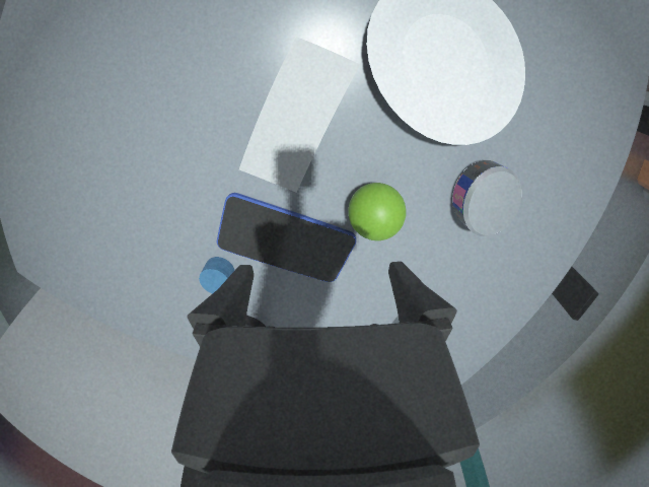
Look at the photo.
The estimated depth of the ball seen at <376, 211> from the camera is 220 millimeters.
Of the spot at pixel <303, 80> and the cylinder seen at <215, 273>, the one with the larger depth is the cylinder seen at <215, 273>.
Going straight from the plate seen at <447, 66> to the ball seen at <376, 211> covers 166 millimeters.
